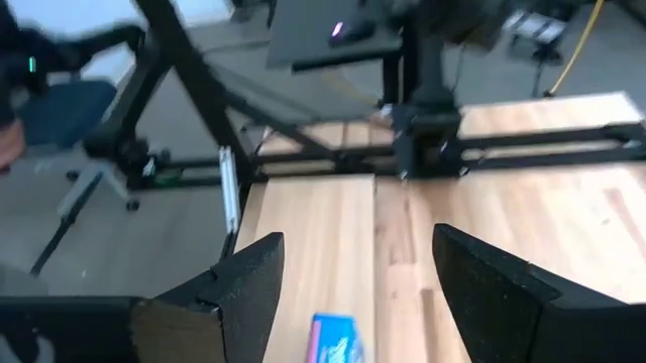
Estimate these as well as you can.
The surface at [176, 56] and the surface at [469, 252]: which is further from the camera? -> the surface at [176, 56]
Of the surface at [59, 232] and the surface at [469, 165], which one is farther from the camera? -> the surface at [59, 232]
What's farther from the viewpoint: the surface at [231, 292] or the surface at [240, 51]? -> the surface at [240, 51]
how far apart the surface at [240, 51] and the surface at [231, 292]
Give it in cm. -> 305.8 cm
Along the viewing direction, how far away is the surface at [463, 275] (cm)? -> 8.5 cm
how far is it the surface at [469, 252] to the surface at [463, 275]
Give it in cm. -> 0.8 cm
